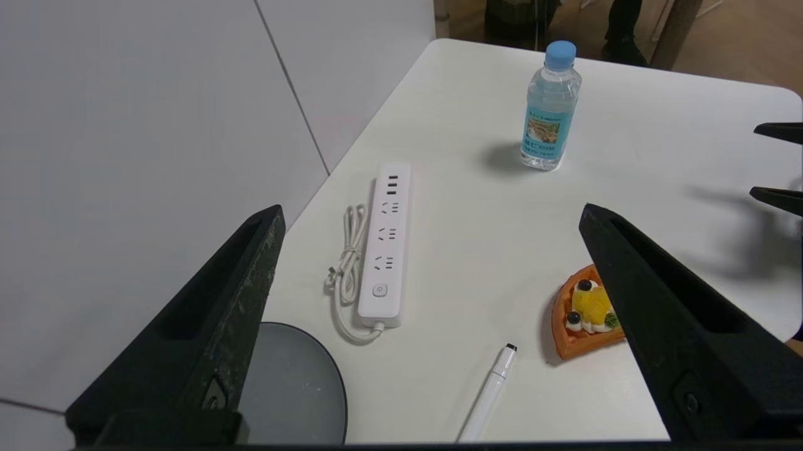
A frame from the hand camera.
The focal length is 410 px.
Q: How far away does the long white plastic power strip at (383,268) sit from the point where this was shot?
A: Estimated at 0.484 m.
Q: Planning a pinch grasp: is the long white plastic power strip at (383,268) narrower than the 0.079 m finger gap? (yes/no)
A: yes
